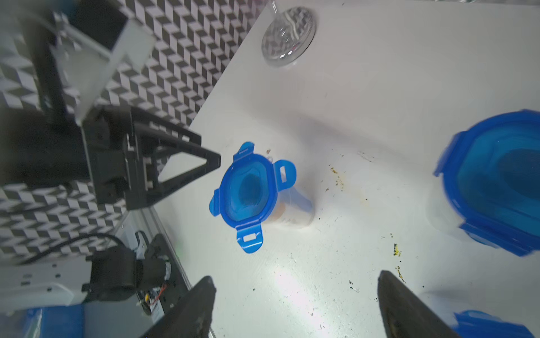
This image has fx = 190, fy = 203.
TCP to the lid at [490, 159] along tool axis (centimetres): 7
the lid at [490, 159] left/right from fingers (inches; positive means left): -6
